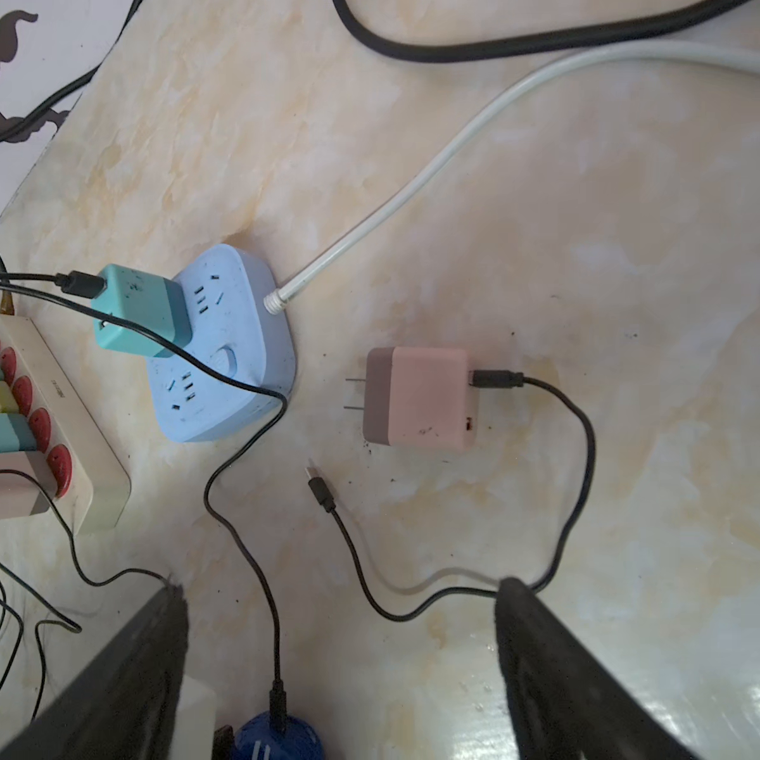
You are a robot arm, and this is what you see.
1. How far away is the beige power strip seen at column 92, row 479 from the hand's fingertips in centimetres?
Approx. 28.2 cm.
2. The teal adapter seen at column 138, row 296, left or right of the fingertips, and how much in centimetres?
Left 11.4 cm.
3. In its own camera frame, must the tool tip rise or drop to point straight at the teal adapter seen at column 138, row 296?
Up.
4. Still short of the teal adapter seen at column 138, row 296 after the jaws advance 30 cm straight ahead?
No.
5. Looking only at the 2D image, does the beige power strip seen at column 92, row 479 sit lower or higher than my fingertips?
Higher.
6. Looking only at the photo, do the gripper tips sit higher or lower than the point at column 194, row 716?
Higher.
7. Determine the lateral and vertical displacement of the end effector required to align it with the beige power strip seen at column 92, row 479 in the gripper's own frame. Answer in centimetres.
Left 18.2 cm / down 11.9 cm.
